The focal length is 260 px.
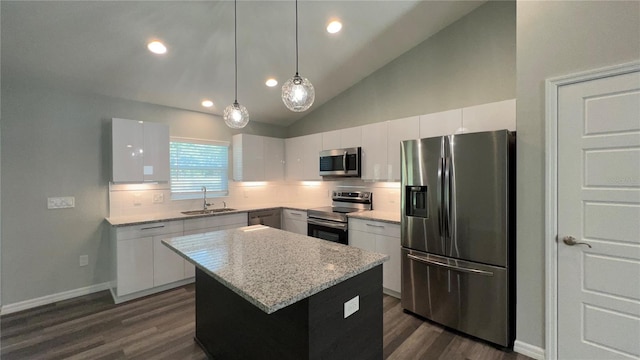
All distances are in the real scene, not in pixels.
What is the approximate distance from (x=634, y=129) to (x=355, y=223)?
248 centimetres

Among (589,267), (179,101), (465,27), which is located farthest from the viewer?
(179,101)

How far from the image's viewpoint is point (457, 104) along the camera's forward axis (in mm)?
3166

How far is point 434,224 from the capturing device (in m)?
2.48

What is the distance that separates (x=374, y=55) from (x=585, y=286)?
125 inches

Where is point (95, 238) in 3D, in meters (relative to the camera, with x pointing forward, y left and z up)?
(3.24, 2.80, -0.73)

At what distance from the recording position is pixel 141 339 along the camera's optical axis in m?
2.32

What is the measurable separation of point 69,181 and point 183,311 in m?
2.05

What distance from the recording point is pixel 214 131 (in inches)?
169

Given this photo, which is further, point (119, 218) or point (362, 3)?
point (119, 218)

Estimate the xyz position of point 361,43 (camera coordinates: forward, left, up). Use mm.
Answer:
(3201, -511, 1682)

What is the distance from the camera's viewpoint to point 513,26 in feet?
8.97

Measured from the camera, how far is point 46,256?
9.68 ft

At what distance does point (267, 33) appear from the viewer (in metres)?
2.81

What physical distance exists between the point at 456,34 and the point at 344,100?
70.5 inches

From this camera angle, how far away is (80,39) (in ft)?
7.85

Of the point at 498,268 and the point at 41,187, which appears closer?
the point at 498,268

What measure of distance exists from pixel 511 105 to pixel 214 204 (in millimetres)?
4166

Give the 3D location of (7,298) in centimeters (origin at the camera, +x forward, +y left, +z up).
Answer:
(276, 332, -126)

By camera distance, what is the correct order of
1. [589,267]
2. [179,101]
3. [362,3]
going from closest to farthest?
[589,267]
[362,3]
[179,101]

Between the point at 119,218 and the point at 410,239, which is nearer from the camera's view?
the point at 410,239

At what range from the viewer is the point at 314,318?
1.29 m

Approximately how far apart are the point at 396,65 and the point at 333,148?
1.49m
